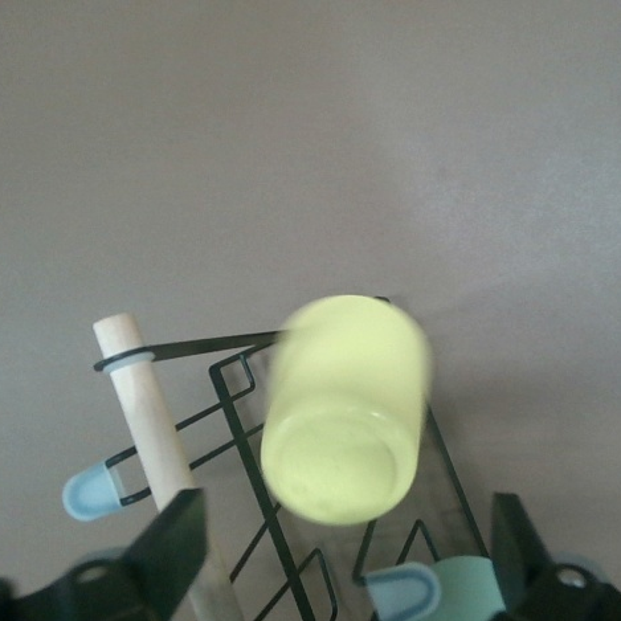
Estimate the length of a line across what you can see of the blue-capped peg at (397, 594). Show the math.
Real size ≈ 2.5 cm
Opposite edges: (373, 604), (439, 580)
Size in the image = √((439 - 373)² + (604 - 580)²) = 70 px
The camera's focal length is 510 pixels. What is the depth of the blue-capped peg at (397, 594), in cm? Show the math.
Distance = focal length · real size / size in the image = 510 · 2.5 / 70 = 18.2 cm
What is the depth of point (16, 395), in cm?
38.6
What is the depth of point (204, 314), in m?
0.35
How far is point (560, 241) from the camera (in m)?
0.31
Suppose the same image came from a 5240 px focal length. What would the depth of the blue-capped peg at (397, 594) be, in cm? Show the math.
Distance = focal length · real size / size in the image = 5240 · 2.5 / 70 = 187.1 cm
